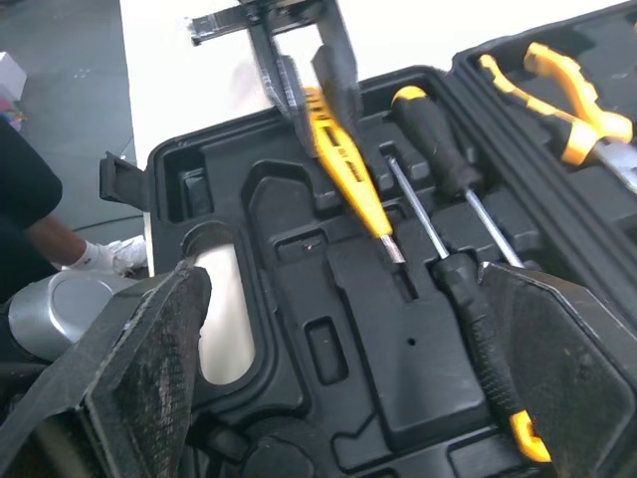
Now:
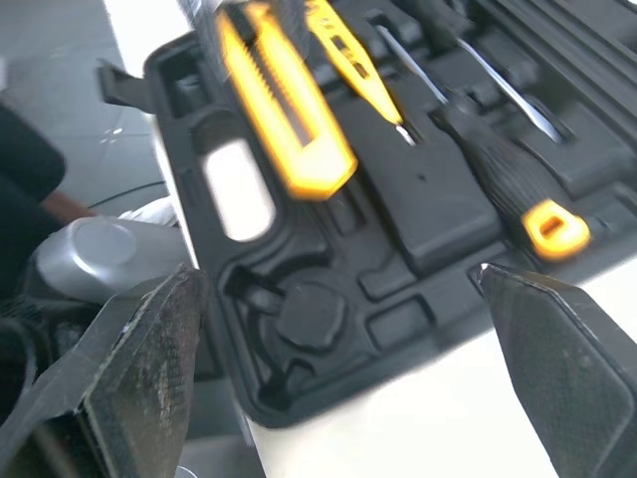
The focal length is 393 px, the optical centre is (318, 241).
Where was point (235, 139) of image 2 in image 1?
[227, 246]
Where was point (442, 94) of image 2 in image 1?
[442, 246]
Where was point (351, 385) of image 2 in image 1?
out of view
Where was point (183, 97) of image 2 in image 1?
[184, 190]
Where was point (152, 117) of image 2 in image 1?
[147, 214]
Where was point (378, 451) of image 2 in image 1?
out of view
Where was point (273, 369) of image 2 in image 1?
out of view
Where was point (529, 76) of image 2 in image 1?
[530, 242]
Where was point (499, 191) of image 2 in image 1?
[489, 373]
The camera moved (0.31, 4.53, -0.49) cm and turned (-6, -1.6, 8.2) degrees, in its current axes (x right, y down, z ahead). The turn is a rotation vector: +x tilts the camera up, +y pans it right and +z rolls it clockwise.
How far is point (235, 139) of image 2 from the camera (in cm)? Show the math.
Match in image 1: (227, 246)
Lens distortion: small
Without the rotation = (227, 246) rotated by (6, 1.6, -8.2) degrees = (237, 217)
Parallax in y = 217 - 139 = 78 px
Pixels from centre = 217 - 241 = -24 px
Depth = (focal length × move down - pixels from centre × move ahead) / parallax = (393 × 4.53 - (-24) × (-0.49)) / 78 = (1780.29 - 11.76) / 78 = 1768.53 / 78 = 22.7 cm
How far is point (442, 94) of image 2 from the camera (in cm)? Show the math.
Match in image 1: (442, 246)
Lens distortion: small
Without the rotation = (442, 246) rotated by (6, 1.6, -8.2) degrees = (451, 186)
Parallax in y = 186 - 94 = 92 px
Pixels from centre = 186 - 241 = -55 px
Depth = (focal length × move down - pixels from centre × move ahead) / parallax = (393 × 4.53 - (-55) × (-0.49)) / 92 = (1780.29 - 26.95) / 92 = 1753.34 / 92 = 19.1 cm
